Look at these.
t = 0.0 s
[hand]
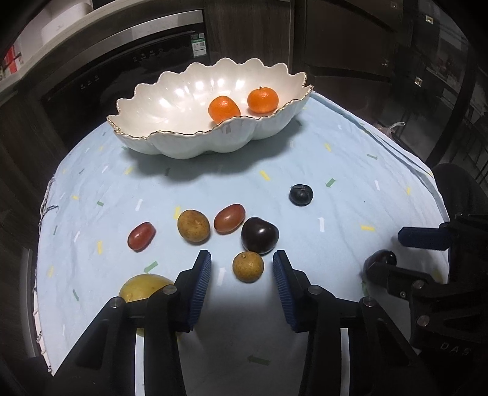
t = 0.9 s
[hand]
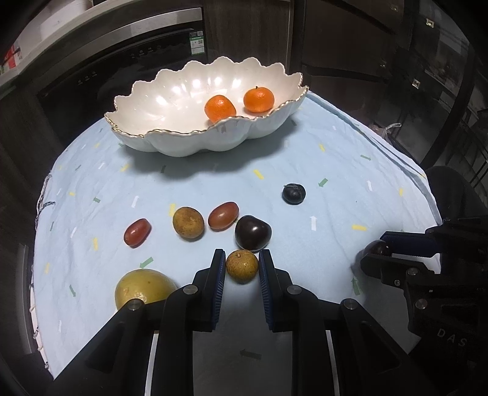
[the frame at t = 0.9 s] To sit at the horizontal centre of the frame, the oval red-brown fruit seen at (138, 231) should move right.
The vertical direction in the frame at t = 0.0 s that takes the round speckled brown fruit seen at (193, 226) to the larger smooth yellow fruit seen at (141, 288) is down.
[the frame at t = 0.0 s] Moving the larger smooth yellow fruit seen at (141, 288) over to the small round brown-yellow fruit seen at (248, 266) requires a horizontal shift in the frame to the right.
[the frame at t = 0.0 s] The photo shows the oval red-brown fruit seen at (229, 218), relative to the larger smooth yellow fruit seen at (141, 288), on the right.
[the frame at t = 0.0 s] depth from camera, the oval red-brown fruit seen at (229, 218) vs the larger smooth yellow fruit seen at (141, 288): farther
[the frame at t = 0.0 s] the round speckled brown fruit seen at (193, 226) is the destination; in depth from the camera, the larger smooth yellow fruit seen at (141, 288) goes farther
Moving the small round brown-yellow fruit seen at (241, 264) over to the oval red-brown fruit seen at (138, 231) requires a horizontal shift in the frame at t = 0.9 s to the left.
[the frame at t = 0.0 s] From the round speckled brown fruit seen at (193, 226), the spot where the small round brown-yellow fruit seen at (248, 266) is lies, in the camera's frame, 4.1 cm right, 2.5 cm down and 1.9 cm back.
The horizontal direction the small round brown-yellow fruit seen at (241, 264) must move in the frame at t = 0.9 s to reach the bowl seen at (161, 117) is left.
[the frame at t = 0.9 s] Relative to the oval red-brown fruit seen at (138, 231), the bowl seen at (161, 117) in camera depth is farther.
